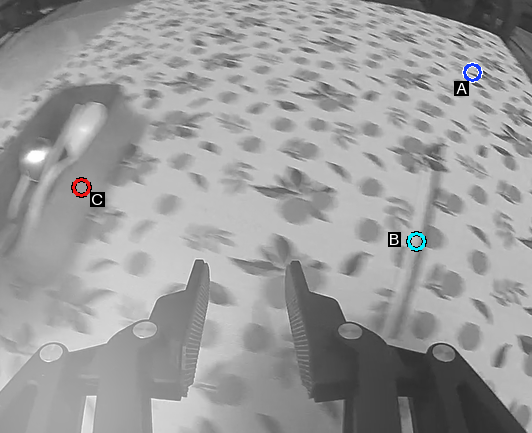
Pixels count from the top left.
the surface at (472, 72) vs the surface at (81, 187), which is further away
surface at (472, 72)
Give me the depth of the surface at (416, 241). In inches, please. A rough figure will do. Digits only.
9
